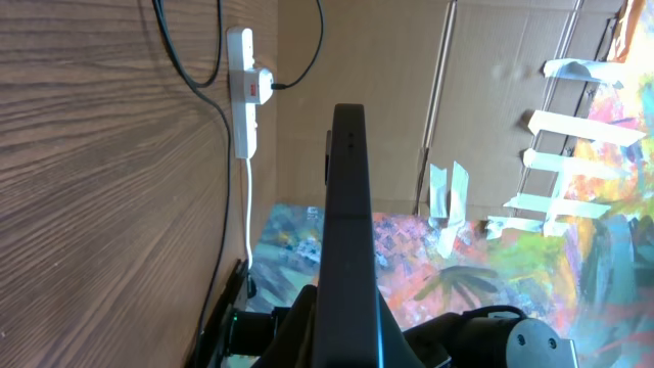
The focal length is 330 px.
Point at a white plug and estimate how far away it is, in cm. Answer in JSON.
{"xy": [250, 81], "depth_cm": 50.0}
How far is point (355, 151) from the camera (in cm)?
10.0
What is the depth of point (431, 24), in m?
0.86
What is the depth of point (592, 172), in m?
1.02
